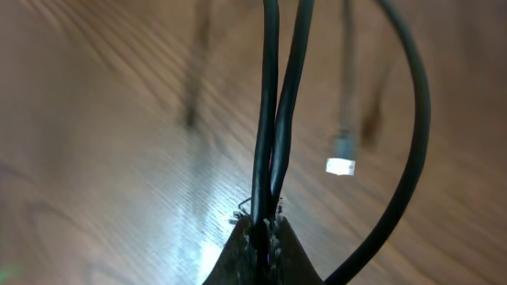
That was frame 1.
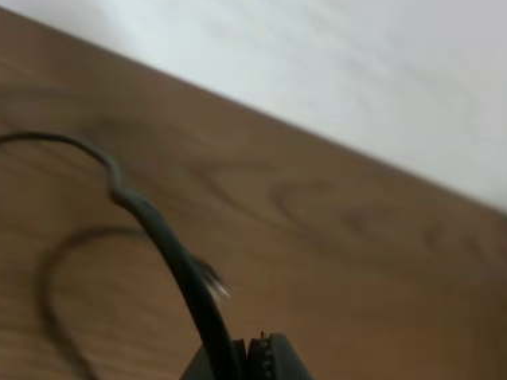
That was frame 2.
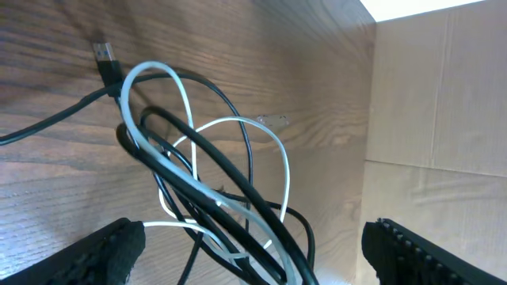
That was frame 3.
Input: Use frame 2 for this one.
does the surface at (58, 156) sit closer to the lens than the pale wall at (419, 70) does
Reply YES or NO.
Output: YES
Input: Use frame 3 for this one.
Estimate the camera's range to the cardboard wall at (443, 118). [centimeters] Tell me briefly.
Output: 66.2cm.
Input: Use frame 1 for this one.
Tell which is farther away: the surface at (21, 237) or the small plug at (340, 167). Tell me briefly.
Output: That would be the surface at (21, 237).
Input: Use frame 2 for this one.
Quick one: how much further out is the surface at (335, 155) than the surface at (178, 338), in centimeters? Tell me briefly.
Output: That's about 18.9cm.
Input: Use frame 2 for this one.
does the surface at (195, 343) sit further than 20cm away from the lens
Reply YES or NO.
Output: YES
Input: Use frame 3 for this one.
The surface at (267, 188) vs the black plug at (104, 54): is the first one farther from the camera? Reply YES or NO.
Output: YES
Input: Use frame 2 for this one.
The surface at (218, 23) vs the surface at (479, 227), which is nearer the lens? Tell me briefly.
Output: Going with the surface at (218, 23).
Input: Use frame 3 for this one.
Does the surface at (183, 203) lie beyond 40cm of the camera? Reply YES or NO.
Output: NO
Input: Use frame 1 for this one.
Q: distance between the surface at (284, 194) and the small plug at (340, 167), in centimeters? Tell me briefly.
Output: About 6.0cm apart.
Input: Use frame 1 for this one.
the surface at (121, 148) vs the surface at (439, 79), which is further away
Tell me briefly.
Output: It's the surface at (121, 148).
